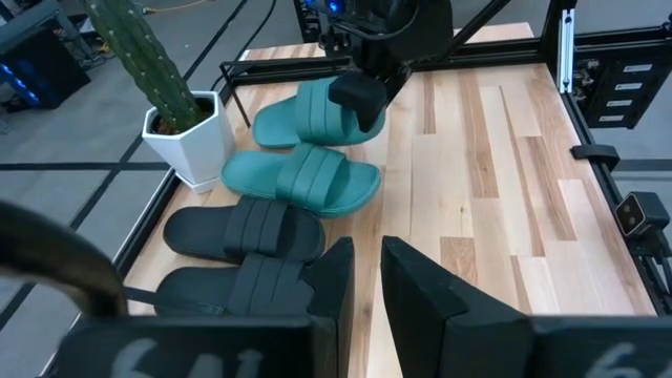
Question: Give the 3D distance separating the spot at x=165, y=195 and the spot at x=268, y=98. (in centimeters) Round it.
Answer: 34 cm

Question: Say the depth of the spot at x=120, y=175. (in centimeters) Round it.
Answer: 224 cm

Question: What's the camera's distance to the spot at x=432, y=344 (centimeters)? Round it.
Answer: 6 cm

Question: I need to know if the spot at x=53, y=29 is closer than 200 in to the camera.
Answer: yes

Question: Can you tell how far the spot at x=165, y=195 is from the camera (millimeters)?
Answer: 643 mm

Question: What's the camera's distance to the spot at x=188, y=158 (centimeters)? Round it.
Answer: 57 cm

